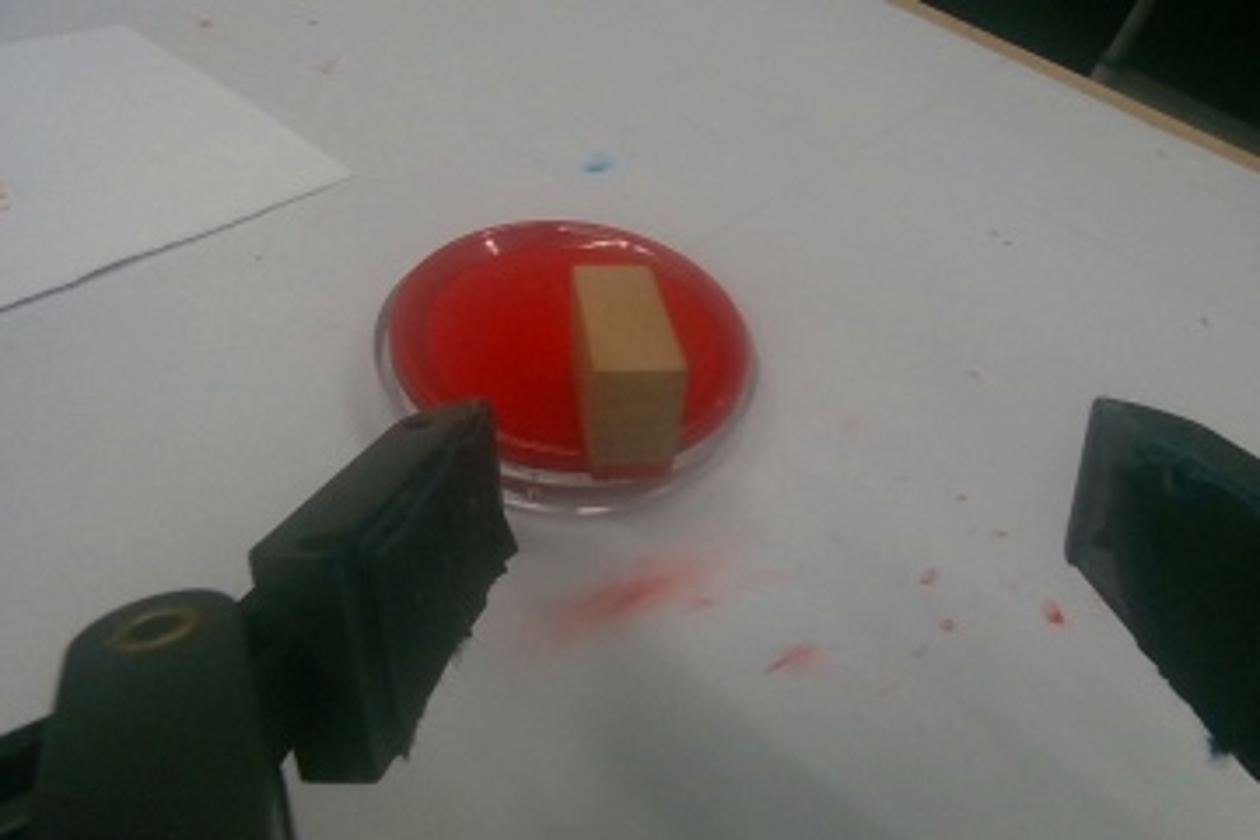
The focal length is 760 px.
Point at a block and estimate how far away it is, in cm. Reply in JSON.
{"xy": [624, 365], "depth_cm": 12.0}
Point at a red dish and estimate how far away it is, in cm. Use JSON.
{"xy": [495, 330], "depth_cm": 16.1}
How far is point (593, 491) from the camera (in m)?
0.145
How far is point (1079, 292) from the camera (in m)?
0.253
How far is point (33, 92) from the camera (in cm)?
20.3
